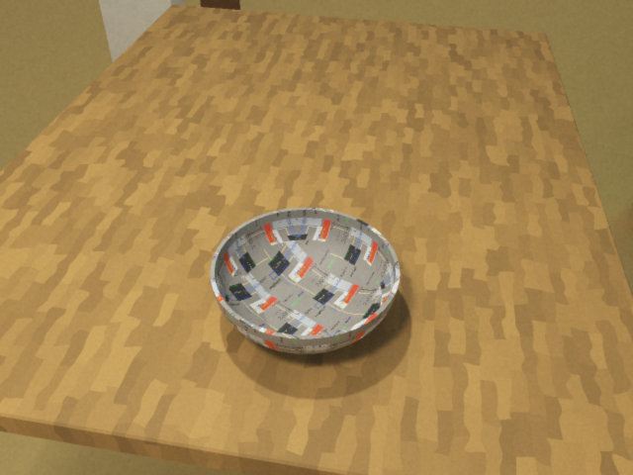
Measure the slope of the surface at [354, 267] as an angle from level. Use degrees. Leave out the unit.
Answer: 41
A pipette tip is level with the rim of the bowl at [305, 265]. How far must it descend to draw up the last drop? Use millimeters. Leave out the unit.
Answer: 56
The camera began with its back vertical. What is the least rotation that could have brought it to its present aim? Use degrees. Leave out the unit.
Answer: 41
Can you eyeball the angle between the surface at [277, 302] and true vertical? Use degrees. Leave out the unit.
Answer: 90
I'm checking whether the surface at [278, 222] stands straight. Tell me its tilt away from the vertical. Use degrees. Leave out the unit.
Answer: 10
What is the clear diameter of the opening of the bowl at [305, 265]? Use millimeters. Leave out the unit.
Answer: 166
